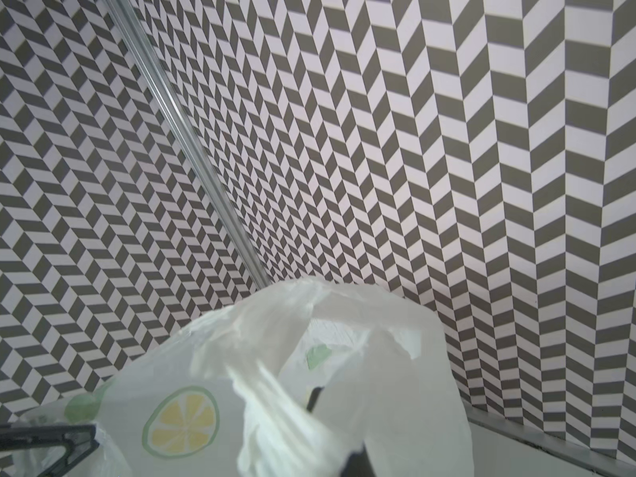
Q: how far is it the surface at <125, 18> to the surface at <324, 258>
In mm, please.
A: Roughly 560 mm.
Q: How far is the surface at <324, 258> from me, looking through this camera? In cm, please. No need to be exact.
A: Roughly 51 cm.
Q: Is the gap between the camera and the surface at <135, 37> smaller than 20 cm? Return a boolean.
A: False
